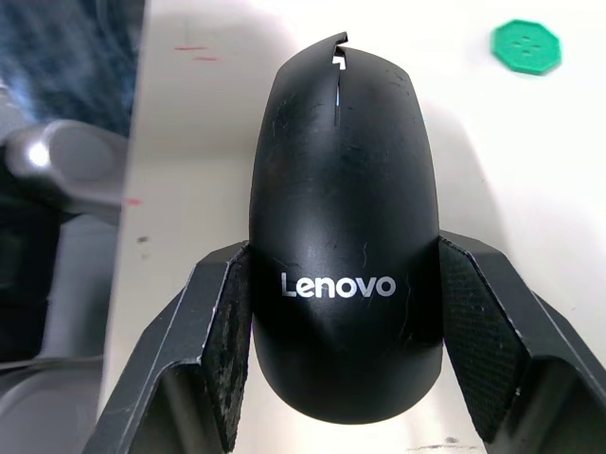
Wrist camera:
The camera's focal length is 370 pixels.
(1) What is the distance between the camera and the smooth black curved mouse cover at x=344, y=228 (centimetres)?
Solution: Approx. 8.3 centimetres.
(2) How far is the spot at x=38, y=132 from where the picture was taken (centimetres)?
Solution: Approx. 34.1 centimetres.
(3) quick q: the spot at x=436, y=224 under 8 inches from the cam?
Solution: Yep.
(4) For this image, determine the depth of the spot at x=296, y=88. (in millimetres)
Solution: Approx. 103 millimetres.
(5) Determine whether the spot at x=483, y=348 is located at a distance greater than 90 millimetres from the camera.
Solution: Nope.
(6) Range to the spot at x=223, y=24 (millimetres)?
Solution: Approx. 259 millimetres.
